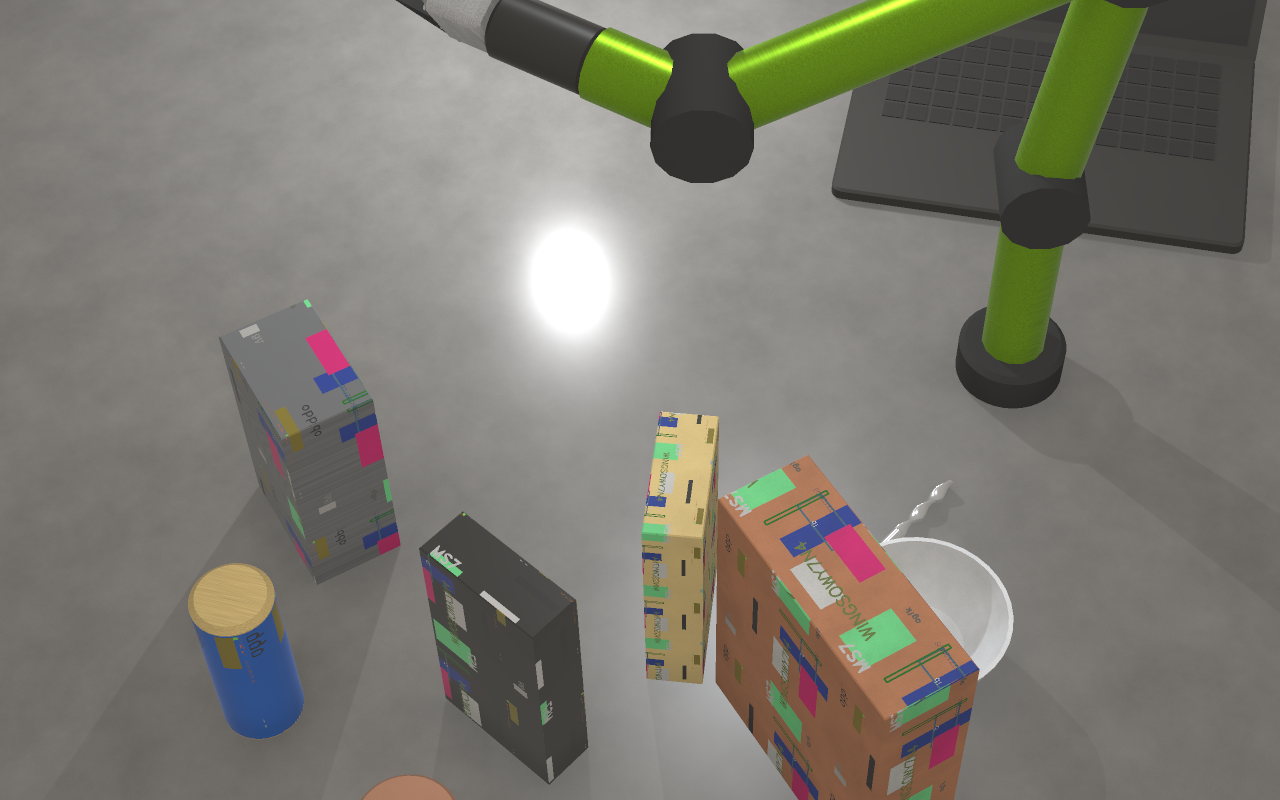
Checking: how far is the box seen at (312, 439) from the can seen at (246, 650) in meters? 0.14 meters
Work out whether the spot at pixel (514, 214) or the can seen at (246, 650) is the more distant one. The spot at pixel (514, 214)
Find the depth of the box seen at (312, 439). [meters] 1.36 meters
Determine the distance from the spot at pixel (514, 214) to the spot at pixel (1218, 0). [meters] 0.60 meters
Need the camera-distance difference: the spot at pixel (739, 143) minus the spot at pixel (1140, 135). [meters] -0.49 meters
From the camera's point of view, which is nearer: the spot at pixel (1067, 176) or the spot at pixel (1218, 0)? The spot at pixel (1067, 176)
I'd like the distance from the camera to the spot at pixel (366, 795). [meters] 1.21 meters
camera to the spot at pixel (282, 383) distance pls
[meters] 1.37 meters
